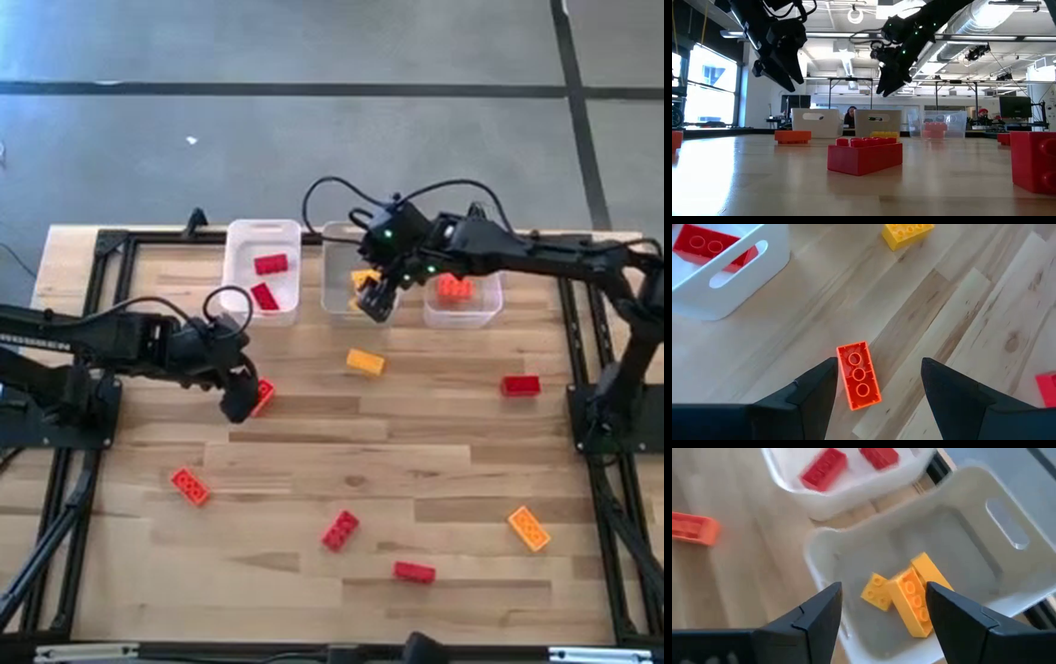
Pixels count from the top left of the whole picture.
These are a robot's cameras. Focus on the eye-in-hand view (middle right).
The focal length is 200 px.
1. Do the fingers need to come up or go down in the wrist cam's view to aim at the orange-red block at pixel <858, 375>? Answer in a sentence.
Nudge it down.
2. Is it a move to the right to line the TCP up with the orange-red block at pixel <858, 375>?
no
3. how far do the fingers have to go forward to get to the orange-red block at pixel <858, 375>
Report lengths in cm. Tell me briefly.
7.5 centimeters along the approach axis.
